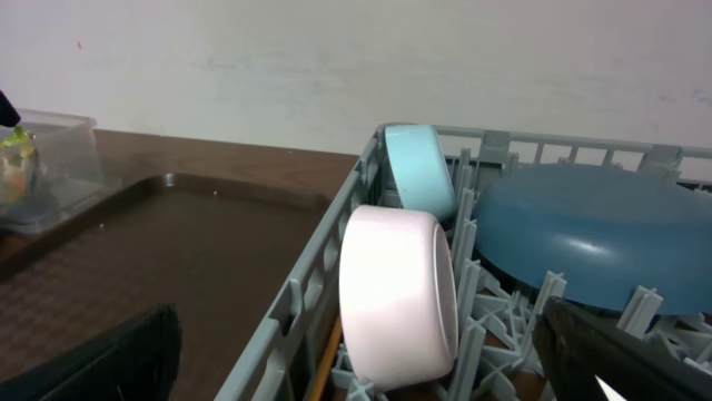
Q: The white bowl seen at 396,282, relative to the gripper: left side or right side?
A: right
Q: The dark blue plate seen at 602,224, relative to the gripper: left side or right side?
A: right
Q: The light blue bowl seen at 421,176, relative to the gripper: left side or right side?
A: right
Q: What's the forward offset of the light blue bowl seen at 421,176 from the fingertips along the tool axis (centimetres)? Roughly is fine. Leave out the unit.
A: 24
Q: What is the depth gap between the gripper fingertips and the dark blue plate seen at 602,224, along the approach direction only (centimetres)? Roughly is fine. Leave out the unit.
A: 15
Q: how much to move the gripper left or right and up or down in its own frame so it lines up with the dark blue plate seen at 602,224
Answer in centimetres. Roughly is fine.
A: right 18, then down 5
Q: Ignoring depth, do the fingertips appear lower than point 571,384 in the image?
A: no
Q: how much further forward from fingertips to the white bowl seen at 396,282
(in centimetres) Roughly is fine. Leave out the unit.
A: 8
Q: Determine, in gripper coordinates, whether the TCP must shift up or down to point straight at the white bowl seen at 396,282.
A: down
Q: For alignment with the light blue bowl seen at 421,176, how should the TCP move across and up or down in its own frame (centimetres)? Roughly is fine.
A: right 6, then down 5
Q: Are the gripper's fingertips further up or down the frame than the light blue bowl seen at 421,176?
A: down
